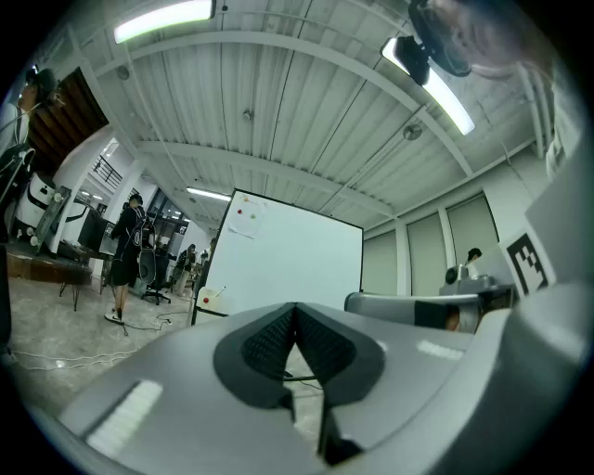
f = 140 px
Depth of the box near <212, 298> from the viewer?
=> 0.66 m
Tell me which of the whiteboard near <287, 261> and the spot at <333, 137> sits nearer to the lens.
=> the whiteboard near <287, 261>
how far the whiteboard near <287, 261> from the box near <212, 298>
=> 0.51 m
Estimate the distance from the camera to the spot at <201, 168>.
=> 2.30 m
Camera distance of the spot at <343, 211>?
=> 2.96 m
